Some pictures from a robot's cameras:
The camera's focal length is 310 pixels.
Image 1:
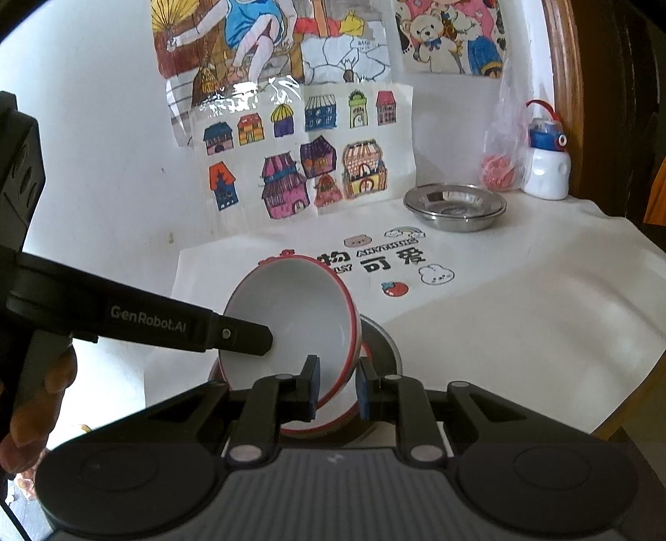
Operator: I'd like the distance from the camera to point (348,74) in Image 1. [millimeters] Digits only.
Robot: 416
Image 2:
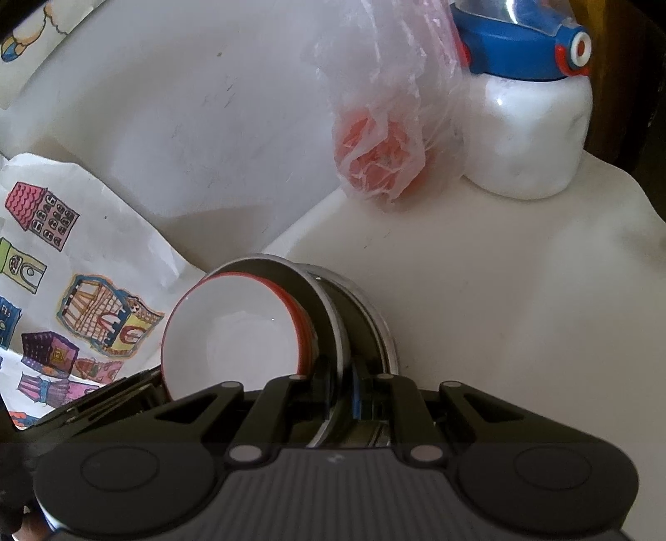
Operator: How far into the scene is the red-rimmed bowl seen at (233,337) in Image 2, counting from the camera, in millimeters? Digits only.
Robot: 142
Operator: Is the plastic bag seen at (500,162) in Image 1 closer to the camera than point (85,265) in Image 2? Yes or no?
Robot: No.
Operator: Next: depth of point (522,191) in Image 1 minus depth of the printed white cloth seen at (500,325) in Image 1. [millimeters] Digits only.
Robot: 263
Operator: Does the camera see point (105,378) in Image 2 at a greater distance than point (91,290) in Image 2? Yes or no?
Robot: Yes.
